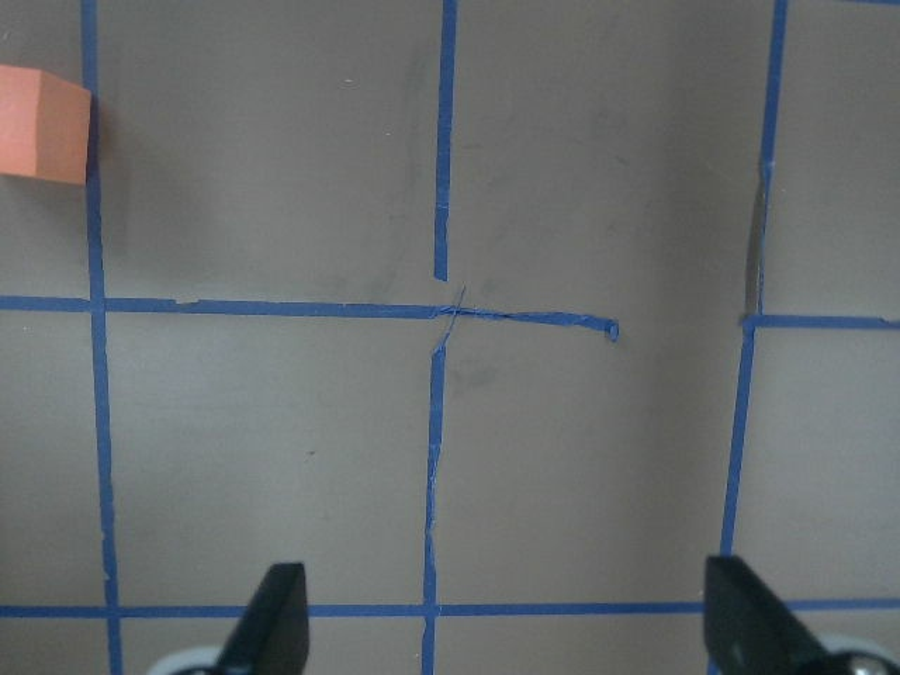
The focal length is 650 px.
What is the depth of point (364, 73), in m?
0.45
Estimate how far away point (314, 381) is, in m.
0.48
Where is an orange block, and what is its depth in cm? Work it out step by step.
Pixel: (45, 111)
Endpoints: (39, 178), (46, 73)
Size in the image = √((46 - 39)² + (178 - 73)²) = 105 px
True size ≈ 6.3 cm
Distance = focal length · true size / size in the image = 650 · 6.3 / 105 = 39.0 cm
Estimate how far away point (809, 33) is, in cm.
46.7
